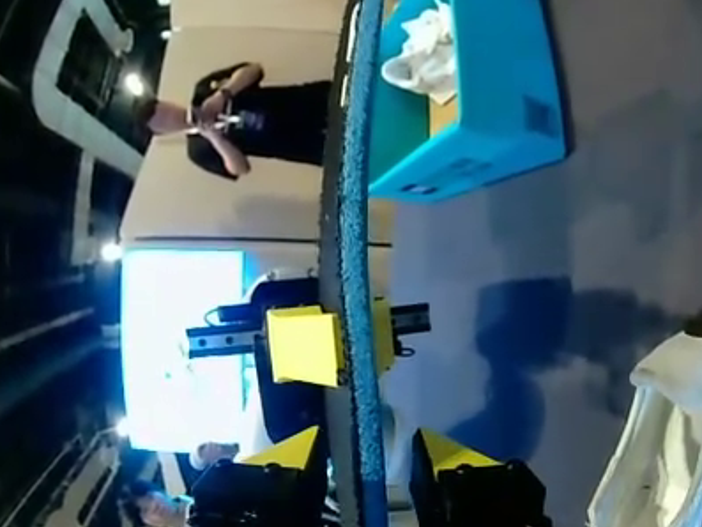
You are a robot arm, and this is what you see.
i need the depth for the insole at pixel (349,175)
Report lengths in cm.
About 8.6 cm.

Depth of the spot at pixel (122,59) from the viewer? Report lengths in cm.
About 403.2 cm.

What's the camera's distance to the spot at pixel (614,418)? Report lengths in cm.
About 26.3 cm.

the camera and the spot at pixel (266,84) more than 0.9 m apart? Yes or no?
Yes.

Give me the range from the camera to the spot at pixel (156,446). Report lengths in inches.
About 61.9 in.

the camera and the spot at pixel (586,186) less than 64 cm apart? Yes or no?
Yes.

